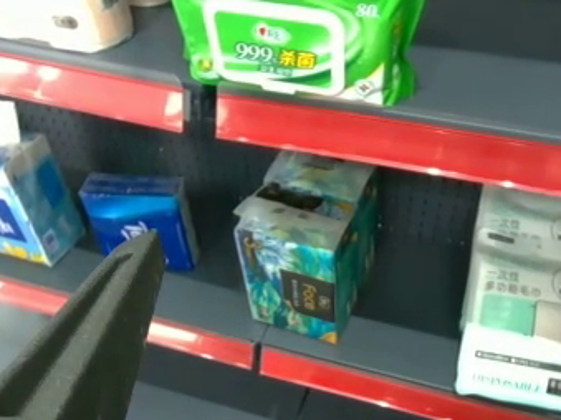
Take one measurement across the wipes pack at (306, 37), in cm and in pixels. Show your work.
Physical size ≈ 18.7 cm
Opposite edges: (186, 37), (411, 37)
Size in the image = 411 − 186 = 225 px
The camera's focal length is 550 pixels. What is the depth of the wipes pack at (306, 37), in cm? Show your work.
Depth = focal length × physical size ÷ size in the image = 550 × 18.7 ÷ 225 = 45.7 cm
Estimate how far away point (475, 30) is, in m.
0.573
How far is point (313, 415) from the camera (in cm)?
110.1
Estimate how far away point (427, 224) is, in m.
0.920
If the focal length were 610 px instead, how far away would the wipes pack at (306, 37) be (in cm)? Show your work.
Depth = focal length × physical size ÷ size in the image = 610 × 18.7 ÷ 225 = 50.7 cm
